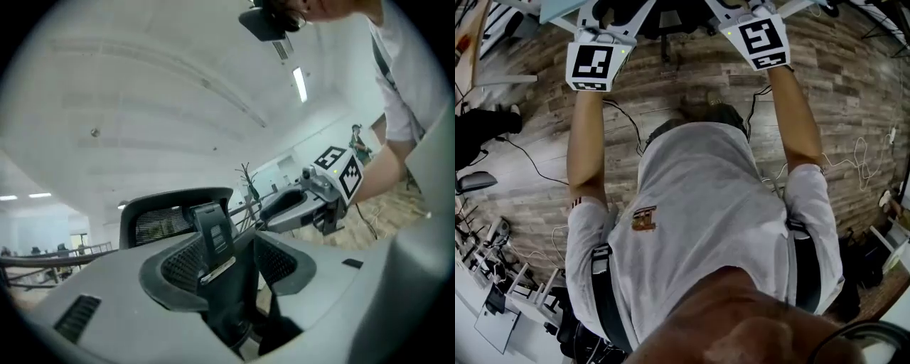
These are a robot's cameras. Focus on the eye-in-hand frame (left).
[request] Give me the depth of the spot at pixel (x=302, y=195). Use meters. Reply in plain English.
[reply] Close to 0.174 m.
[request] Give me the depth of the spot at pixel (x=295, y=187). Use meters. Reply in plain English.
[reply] Close to 0.208 m.
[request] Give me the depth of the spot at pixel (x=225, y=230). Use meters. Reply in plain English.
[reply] Close to 0.256 m.
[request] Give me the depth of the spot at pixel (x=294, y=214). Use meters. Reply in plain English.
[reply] Close to 0.143 m.
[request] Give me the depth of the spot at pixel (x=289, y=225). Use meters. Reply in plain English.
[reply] Close to 0.144 m.
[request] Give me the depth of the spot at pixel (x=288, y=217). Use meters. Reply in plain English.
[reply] Close to 0.145 m.
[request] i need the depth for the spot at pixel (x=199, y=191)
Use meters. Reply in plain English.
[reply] That's 0.250 m.
